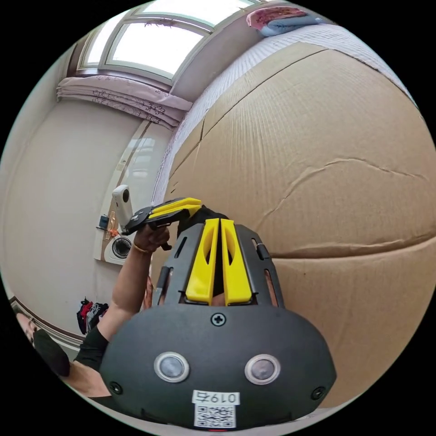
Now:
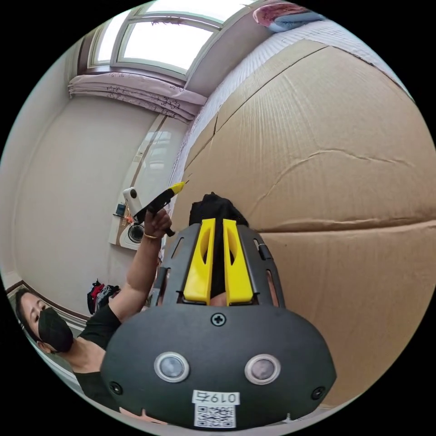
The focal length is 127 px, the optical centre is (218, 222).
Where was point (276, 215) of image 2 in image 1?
[290, 237]
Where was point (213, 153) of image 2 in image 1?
[200, 159]
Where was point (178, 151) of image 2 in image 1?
[162, 158]
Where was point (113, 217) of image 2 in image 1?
[97, 230]
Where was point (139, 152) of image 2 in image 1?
[122, 160]
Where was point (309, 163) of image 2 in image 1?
[327, 173]
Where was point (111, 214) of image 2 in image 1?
[94, 226]
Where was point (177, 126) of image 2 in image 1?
[161, 132]
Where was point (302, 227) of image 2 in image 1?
[324, 252]
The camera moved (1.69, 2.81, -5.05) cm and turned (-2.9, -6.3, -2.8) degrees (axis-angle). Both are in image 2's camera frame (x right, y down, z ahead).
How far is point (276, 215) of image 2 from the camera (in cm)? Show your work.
In image 1: (290, 237)
Lens distortion: too large to triangulate
Estimated depth ≈ 19.3 cm
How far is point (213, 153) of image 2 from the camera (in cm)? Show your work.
In image 1: (200, 159)
Lens distortion: too large to triangulate
Estimated depth ≈ 53.1 cm
